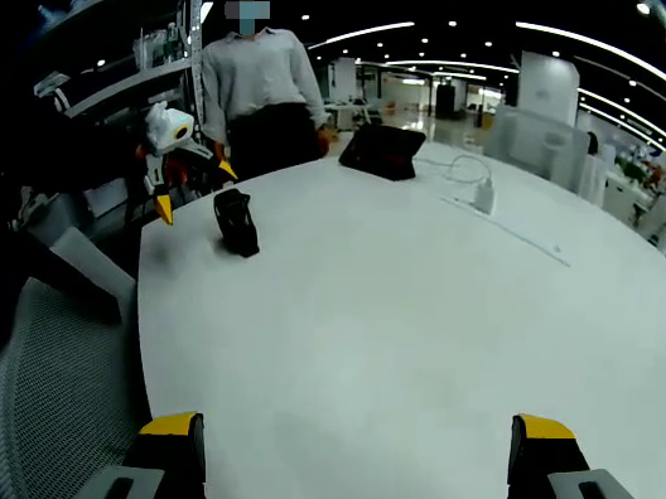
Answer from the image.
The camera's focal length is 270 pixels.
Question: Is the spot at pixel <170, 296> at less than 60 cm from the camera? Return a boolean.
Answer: True

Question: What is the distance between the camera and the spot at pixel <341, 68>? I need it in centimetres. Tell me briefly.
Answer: Around 462 cm.

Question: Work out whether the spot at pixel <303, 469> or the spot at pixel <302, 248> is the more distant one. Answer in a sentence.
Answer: The spot at pixel <302, 248> is further away.

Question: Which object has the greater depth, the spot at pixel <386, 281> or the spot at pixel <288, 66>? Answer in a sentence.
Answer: The spot at pixel <288, 66> is further away.

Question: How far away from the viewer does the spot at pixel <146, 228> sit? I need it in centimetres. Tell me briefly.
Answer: Depth: 58 cm.

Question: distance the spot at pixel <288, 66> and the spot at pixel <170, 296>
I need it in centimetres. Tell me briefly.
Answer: Looks like 99 cm.

